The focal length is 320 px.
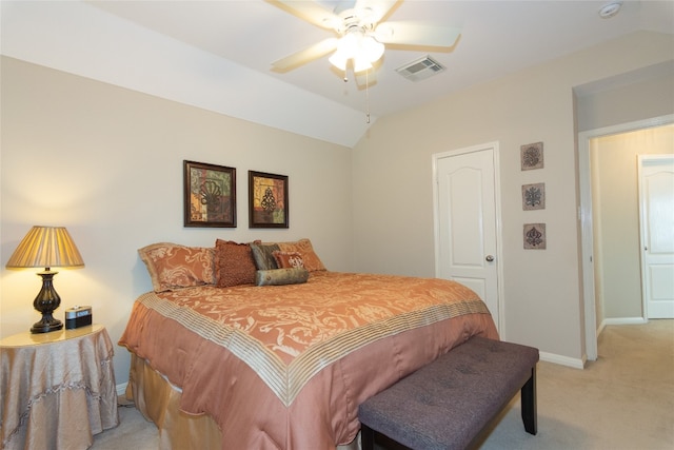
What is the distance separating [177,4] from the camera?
211cm

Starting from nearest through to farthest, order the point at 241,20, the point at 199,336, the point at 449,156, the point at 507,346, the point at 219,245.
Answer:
1. the point at 199,336
2. the point at 507,346
3. the point at 241,20
4. the point at 219,245
5. the point at 449,156

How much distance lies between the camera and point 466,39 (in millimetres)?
2553

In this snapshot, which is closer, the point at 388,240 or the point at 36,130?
the point at 36,130

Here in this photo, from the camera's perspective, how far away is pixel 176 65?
2.66m

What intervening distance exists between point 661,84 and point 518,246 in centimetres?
172

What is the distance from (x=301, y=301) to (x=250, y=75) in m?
2.32

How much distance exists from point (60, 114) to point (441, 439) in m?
3.09

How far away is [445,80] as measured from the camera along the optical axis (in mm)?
3254

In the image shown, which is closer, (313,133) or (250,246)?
(250,246)

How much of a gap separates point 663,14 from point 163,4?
3438 mm

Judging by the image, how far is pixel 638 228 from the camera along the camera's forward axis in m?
4.15

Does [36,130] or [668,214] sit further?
[668,214]

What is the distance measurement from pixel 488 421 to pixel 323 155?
3525 mm

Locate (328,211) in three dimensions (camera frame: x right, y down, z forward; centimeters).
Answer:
(-12, -19, 427)

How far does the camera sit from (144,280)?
267 centimetres

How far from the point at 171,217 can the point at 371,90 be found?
242 centimetres

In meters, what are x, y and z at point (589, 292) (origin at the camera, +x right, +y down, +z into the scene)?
(2.39, 0.64, 2.99)

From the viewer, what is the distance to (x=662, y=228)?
4.24 meters

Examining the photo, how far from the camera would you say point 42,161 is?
2.23 m

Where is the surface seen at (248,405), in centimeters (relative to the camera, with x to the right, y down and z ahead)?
(-32, 65, 115)

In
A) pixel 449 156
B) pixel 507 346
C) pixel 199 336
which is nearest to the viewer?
pixel 199 336

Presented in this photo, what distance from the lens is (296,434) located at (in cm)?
105
